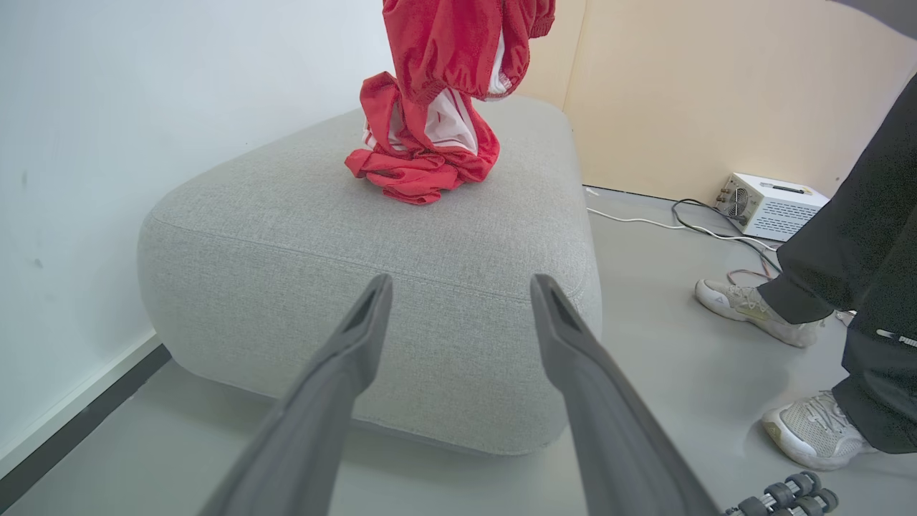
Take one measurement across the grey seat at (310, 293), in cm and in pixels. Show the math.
Physical size ≈ 53.8 cm
Endpoints: (145, 308), (598, 268)
Size in the image = √((598 - 145)² + (308 - 268)²) = 455 px
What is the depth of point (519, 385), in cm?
35.8
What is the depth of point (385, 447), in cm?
51.4
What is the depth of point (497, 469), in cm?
50.7
